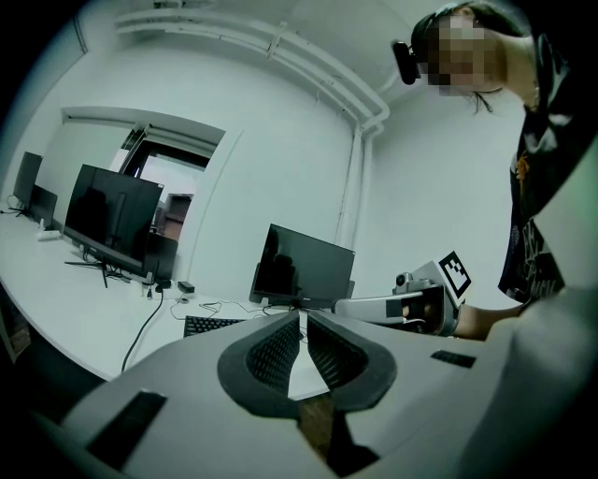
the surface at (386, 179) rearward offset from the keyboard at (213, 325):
822 millimetres
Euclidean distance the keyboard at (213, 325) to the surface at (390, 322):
520 millimetres
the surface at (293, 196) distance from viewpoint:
1030 millimetres
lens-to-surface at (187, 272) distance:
670 millimetres
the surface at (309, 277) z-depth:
805 millimetres
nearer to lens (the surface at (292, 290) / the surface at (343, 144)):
The surface at (292, 290)
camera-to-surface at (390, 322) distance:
132 millimetres
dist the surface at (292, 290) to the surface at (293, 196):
662 millimetres
